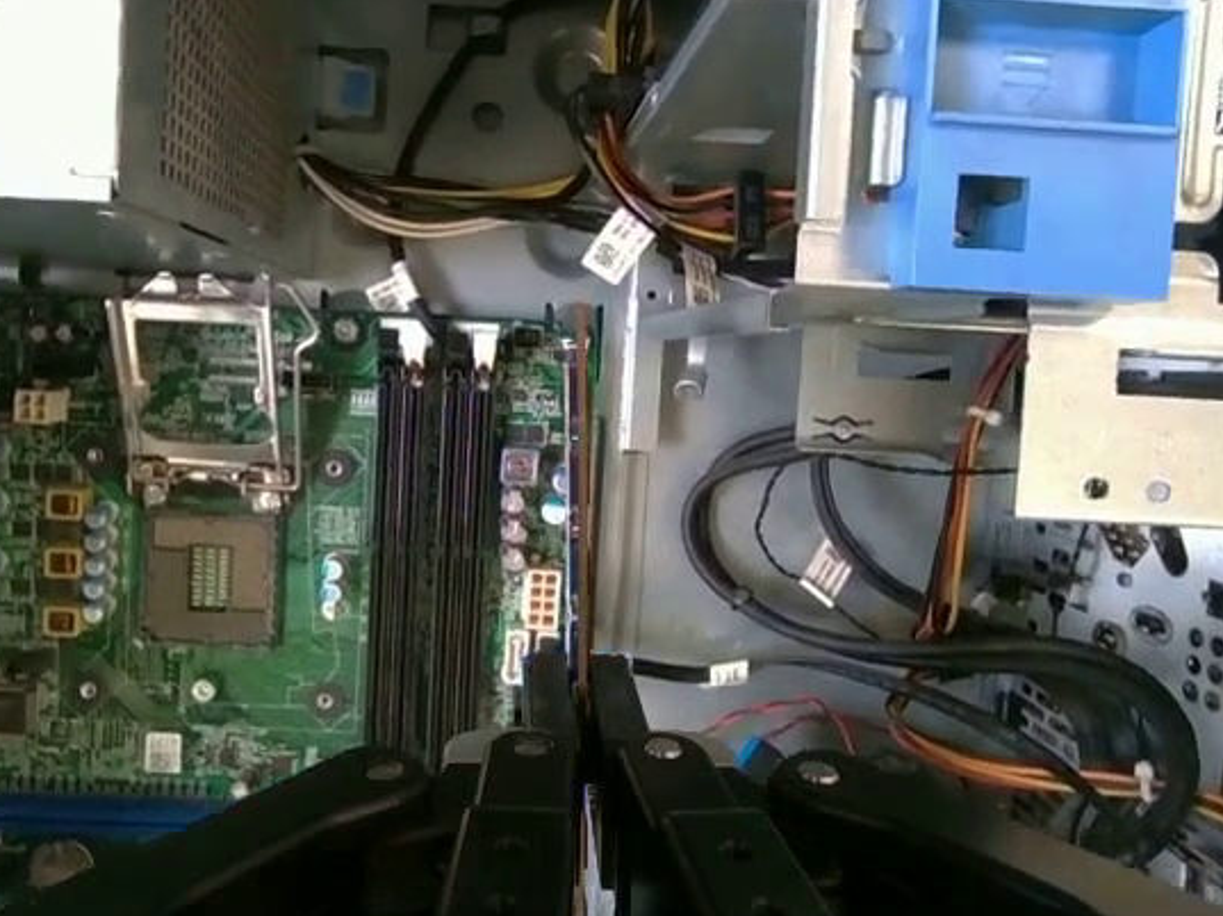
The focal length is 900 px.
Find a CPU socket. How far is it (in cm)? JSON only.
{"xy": [208, 573], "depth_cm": 28.2}
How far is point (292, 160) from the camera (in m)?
0.256
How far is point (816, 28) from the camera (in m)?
0.133
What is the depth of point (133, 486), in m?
0.279
